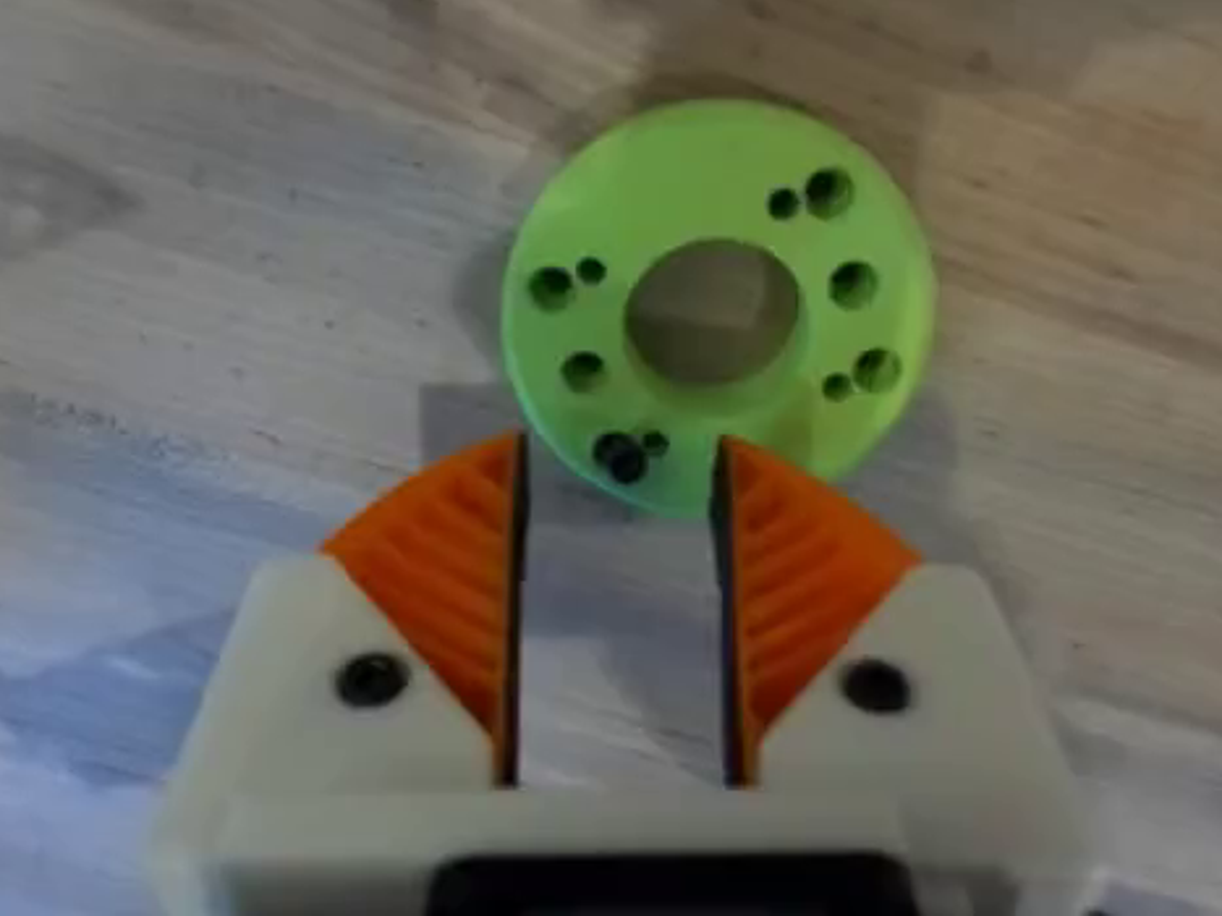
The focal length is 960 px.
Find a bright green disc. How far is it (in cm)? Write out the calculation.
Position in the image: (728, 171)
Edge pixels: (507, 358), (926, 243)
Span in pixels = sqrt((926 - 507)**2 + (358 - 243)**2) = 434 px
Real span ~ 8.8 cm
Depth = focal length * real span / span in pixels = 960 * 8.8 / 434 = 19.5 cm
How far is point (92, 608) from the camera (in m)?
0.252
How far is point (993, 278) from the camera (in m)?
0.210
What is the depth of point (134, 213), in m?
0.211
